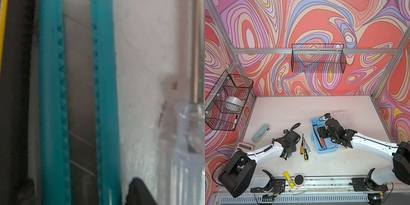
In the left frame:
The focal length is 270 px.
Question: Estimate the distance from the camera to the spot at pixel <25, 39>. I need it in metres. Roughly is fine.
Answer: 0.09 meters.

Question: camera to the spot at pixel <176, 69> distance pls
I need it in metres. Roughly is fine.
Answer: 0.10 meters.

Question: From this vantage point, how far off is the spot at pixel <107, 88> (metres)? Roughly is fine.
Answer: 0.09 meters.

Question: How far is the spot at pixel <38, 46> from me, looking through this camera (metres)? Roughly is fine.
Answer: 0.10 meters.

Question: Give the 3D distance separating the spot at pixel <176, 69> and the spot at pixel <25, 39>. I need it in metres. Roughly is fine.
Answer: 0.06 meters.

